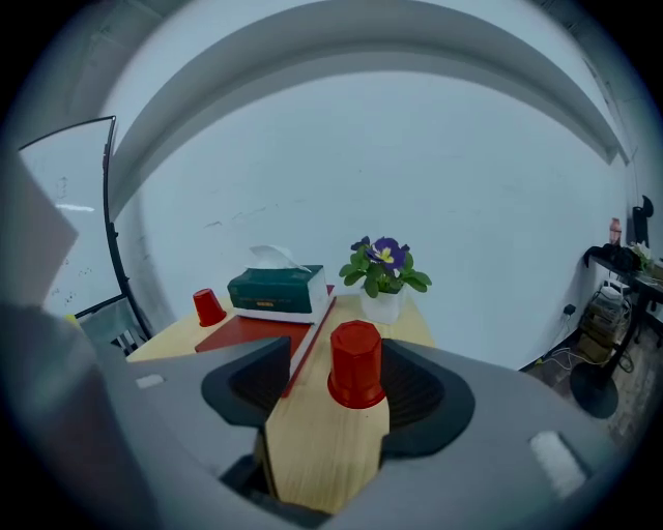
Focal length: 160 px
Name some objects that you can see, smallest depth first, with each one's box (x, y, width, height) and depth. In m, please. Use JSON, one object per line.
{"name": "red plastic cup", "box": [327, 321, 58, 88], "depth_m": 0.125}
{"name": "potted purple flower", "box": [340, 236, 92, 88], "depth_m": 0.200}
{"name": "green tissue box", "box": [228, 265, 100, 59], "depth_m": 0.212}
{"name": "red book", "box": [195, 286, 141, 110], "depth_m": 0.227}
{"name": "red plastic cup", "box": [194, 289, 33, 38], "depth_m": 0.294}

